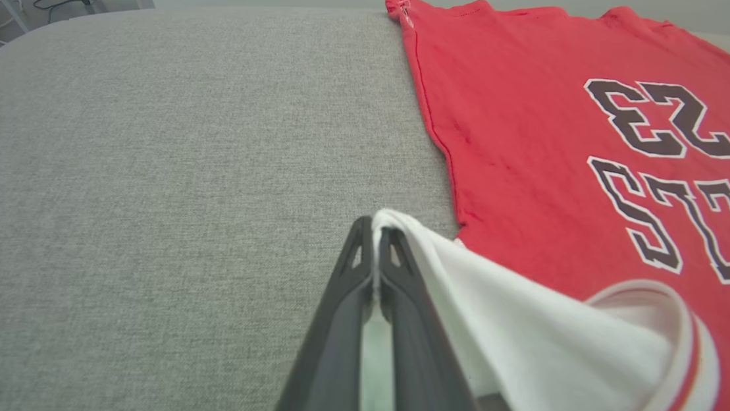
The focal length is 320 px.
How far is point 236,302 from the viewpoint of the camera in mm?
133

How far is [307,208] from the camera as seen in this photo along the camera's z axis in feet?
0.52

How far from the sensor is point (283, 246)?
148mm

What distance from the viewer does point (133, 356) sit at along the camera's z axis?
0.12 metres

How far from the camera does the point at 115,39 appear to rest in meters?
0.26

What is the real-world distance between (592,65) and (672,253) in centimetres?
17.4

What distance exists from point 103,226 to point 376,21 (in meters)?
0.27

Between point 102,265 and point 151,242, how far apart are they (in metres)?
0.02

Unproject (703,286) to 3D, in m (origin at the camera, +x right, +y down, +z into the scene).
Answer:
(0.161, 0.039, 0.145)

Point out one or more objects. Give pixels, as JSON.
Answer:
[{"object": "white cloth", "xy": [536, 346]}]

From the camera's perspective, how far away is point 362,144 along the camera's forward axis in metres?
0.19

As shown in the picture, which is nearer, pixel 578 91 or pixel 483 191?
pixel 483 191

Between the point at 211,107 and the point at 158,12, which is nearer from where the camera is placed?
the point at 211,107

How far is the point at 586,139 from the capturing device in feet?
0.65

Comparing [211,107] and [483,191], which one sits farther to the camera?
[211,107]

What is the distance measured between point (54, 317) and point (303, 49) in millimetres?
222

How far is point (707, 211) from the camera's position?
170mm

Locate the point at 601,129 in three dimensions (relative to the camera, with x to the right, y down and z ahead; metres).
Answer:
(0.153, -0.049, 0.204)
